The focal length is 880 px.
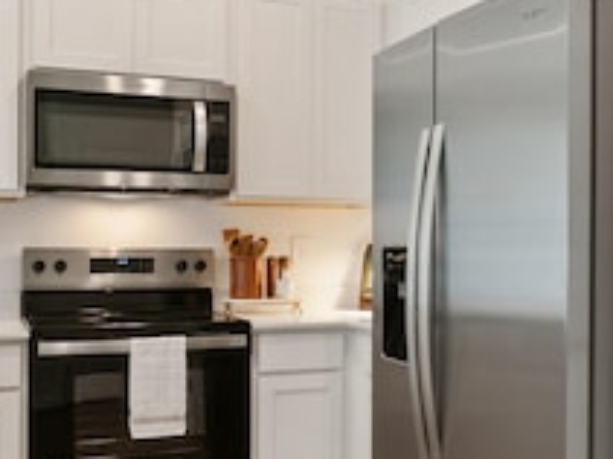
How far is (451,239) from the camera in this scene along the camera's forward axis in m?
2.21

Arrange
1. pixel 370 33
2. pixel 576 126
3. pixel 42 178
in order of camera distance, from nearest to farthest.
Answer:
pixel 576 126 → pixel 42 178 → pixel 370 33

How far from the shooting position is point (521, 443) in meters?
1.95

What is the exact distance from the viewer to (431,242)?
7.36 feet

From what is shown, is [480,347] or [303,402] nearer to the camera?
[480,347]

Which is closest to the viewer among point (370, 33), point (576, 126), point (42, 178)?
point (576, 126)

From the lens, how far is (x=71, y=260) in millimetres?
3530

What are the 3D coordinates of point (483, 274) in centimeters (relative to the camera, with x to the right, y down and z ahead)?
(43, 11, 209)

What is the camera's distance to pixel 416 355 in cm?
226

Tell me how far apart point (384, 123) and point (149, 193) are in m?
1.14

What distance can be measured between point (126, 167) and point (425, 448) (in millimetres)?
1631

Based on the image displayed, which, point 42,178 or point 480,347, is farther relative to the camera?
point 42,178

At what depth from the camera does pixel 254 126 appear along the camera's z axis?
3.59 m

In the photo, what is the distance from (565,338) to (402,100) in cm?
93

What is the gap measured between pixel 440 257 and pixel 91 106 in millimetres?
1600

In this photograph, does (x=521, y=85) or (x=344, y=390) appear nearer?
(x=521, y=85)

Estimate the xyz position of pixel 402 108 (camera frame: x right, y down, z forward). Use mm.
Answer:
(278, -337, 2493)

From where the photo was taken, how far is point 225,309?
12.0 feet

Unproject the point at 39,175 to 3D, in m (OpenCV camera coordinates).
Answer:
(-0.93, -0.18, 3.20)

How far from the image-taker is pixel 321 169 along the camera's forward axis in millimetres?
3672

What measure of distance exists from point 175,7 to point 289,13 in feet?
1.53

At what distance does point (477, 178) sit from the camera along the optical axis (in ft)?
6.97

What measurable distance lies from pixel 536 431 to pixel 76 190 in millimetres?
1988
